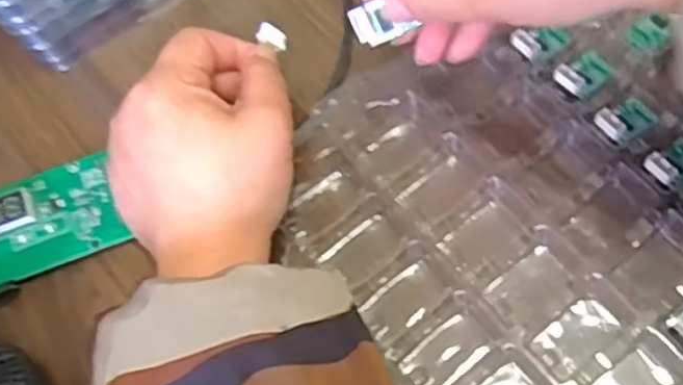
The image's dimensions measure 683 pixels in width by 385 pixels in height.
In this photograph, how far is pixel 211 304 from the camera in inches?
10.14

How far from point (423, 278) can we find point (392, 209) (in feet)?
0.110

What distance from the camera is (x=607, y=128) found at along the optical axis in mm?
332

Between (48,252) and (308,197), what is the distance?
0.118 meters

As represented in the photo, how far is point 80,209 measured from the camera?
36.2cm

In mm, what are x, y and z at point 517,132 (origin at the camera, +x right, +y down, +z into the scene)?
(83, -28, 347)

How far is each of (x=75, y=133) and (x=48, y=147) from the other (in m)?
0.014

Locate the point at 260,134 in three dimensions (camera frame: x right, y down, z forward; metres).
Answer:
(-0.032, -0.023, 0.315)

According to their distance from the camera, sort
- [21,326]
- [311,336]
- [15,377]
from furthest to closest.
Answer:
[21,326] → [15,377] → [311,336]

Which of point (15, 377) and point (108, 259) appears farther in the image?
point (108, 259)

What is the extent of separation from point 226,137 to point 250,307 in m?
0.080

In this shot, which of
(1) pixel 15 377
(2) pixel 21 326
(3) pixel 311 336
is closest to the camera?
(3) pixel 311 336

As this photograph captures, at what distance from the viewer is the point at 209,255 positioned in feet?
0.970

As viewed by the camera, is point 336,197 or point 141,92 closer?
point 141,92

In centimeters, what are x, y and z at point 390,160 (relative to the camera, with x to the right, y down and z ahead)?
(2.3, -1.5, 35.2)

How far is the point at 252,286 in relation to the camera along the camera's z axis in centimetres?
26.1

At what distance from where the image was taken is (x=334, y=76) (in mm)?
381

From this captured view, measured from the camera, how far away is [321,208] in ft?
1.155

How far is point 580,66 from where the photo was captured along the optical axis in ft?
1.158

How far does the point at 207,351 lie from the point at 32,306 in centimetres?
13.9

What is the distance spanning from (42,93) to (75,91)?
1.7 centimetres

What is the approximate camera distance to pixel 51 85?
1.336 ft
